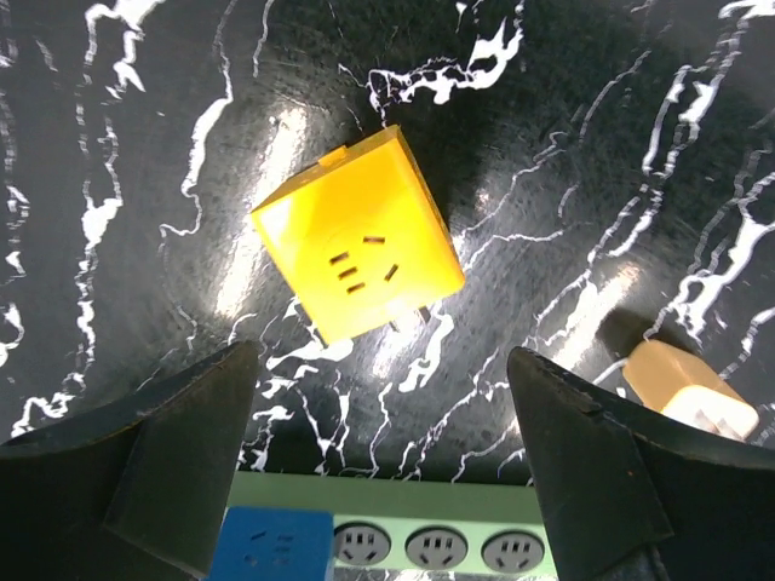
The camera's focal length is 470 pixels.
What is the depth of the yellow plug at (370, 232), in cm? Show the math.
Actual size ≈ 5.9 cm
Opposite edges: (283, 274), (434, 202)
Size in pixels = sqrt((434 - 283)^2 + (274 - 202)^2) = 167 px
Distance = focal length * actual size / size in pixels = 470 * 5.9 / 167 = 16.6 cm
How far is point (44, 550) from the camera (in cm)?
6.2
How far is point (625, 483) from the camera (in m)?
0.08
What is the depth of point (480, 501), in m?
0.28
